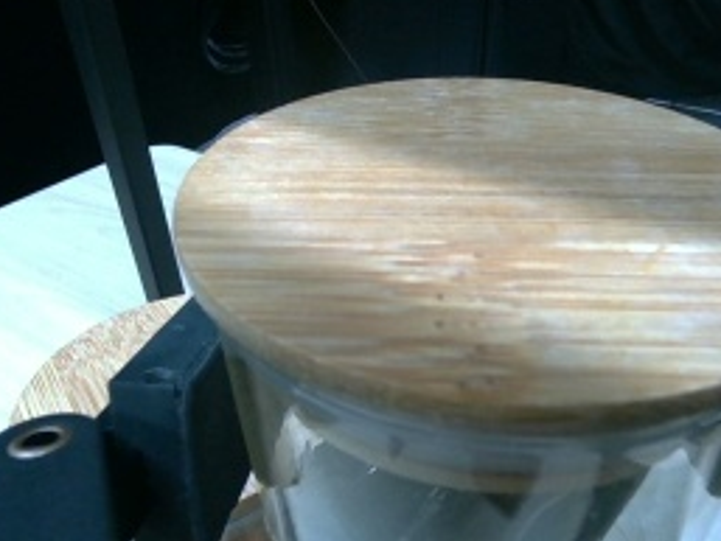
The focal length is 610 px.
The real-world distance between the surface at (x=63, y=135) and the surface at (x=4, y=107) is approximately 0.12 m.
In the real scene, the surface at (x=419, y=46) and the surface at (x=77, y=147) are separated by 0.80 m, point to point.
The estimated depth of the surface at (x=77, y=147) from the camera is 1.22 m.
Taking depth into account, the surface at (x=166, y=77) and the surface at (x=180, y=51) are 0.07 m apart.
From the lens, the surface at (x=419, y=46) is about 1.50 m away.
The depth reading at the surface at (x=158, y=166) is 0.47 m.
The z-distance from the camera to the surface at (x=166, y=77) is 1.42 m.
